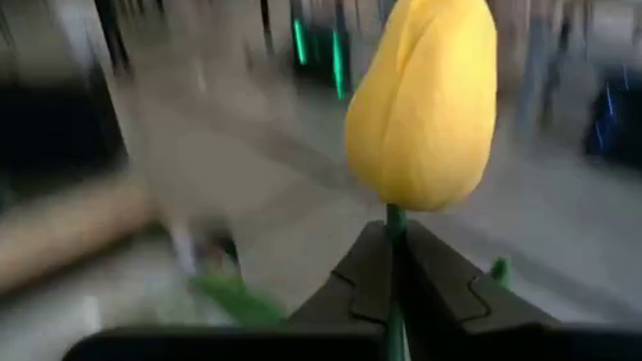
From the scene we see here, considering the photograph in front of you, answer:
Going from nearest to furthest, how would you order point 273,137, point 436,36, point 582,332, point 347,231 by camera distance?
point 582,332, point 436,36, point 347,231, point 273,137

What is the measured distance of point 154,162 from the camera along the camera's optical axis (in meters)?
2.544

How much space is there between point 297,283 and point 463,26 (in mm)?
1612

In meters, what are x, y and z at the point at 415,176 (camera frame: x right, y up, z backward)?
(0.020, 0.001, -0.087)

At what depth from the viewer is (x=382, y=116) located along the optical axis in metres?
0.087

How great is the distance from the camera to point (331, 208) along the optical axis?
6.727 ft

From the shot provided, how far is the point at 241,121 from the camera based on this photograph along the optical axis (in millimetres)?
3006

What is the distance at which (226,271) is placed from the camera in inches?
21.08

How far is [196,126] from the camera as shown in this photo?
2974mm

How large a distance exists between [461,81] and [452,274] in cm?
3.9

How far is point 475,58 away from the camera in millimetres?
85

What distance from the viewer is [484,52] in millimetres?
87

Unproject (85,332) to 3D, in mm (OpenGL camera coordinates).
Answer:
(-262, -170, -478)

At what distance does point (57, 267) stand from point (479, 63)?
625mm

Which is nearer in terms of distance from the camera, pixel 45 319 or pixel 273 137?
pixel 45 319

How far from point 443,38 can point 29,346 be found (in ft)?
1.821

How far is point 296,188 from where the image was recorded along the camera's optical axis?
2219 mm

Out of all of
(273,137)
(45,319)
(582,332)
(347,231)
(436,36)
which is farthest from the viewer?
(273,137)

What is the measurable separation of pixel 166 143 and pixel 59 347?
2452mm

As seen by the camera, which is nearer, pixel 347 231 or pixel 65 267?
pixel 65 267

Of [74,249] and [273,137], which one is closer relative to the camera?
[74,249]

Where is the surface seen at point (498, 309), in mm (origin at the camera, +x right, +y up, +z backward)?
(28, -20, -63)

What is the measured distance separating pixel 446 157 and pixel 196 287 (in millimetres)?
483
